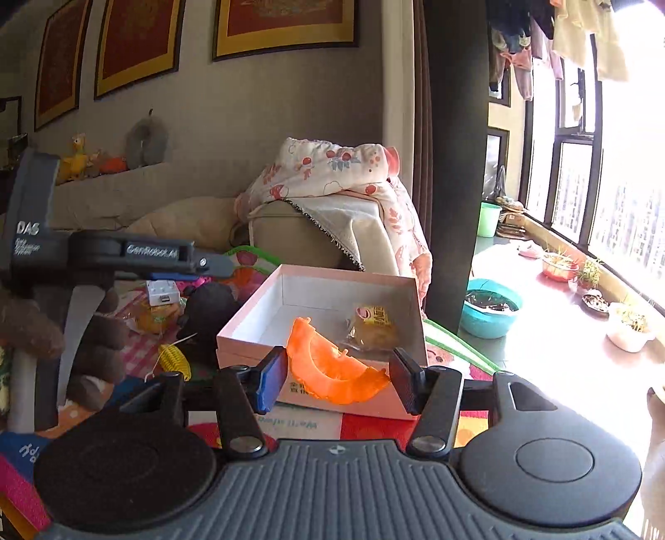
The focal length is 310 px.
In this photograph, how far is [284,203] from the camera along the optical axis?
580mm

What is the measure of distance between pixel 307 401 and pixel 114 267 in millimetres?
211

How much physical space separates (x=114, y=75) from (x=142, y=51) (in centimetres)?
24.7

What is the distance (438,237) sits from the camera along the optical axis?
1.052m

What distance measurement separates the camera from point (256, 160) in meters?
1.120

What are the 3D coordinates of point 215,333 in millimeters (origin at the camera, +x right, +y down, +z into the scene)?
(-147, 64, 350)

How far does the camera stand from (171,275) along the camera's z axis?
0.179 meters

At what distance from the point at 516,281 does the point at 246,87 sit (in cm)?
199.2

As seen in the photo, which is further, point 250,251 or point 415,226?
point 415,226

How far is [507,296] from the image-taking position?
1397mm

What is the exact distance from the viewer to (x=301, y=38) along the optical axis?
3.521 ft

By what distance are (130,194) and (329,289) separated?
1326mm

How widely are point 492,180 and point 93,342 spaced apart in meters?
3.776

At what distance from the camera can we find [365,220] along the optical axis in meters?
0.519

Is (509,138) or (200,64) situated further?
(509,138)

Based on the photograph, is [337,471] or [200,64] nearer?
[337,471]

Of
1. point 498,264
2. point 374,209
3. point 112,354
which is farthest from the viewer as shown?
point 498,264

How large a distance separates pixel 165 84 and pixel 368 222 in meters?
1.490

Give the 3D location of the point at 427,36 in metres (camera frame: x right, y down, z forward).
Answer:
(0.286, -0.777, 0.729)

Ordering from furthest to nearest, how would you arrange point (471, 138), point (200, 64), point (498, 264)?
1. point (498, 264)
2. point (200, 64)
3. point (471, 138)

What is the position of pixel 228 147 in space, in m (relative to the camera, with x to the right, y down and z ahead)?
(-0.514, -0.628, 1.305)

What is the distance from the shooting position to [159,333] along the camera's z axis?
0.380 meters

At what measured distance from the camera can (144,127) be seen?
48.94 inches
